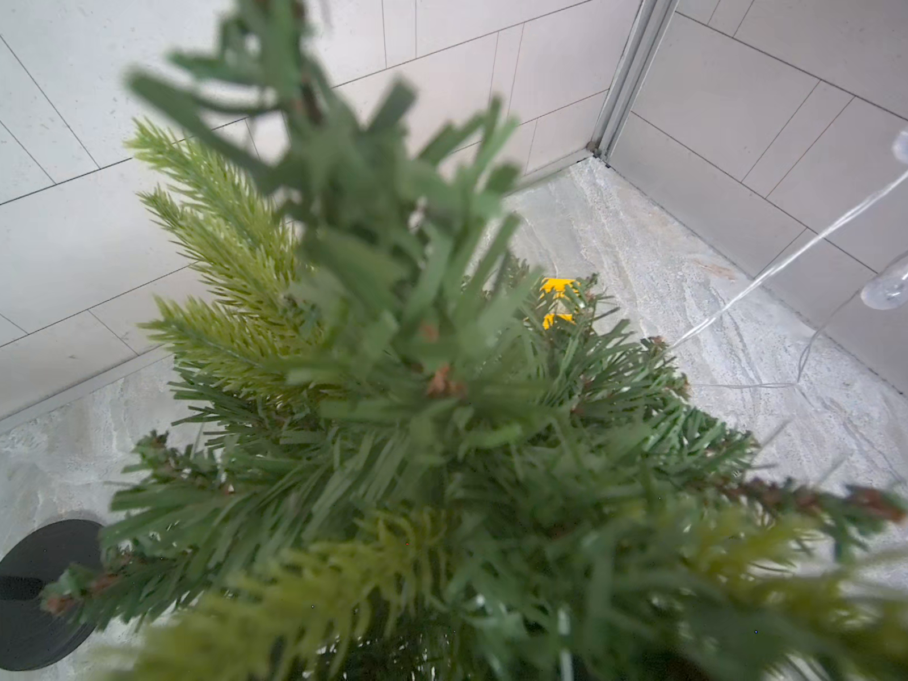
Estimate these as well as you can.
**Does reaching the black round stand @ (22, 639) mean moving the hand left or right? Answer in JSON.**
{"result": "left"}

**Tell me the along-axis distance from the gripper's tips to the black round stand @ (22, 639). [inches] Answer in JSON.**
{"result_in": 4.9}

